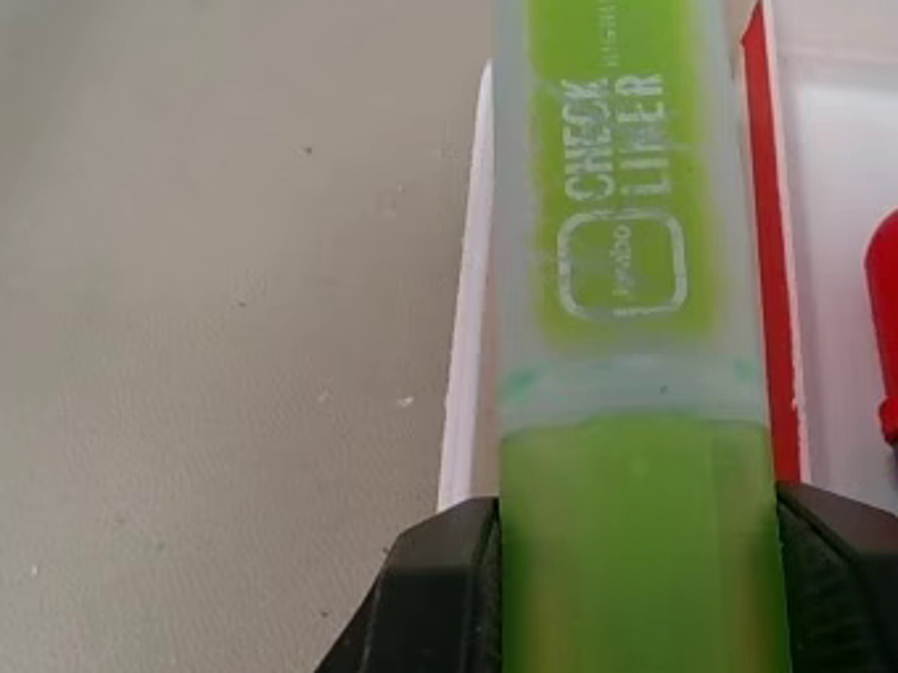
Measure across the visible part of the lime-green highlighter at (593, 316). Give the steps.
Real span ≈ 2.4 cm
Edges: (498, 319), (757, 313)
Span in pixels = √((757 − 498)² + (319 − 313)²) = 259 px
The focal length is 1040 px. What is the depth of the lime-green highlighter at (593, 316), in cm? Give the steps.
Distance from the camera = focal length × real span ÷ span in pixels = 1040 × 2.4 ÷ 259 = 9.6 cm
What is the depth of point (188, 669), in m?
0.119
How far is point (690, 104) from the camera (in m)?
0.102
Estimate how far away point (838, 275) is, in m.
0.144
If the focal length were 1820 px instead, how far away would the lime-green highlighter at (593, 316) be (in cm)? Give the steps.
Distance from the camera = focal length × real span ÷ span in pixels = 1820 × 2.4 ÷ 259 = 16.9 cm
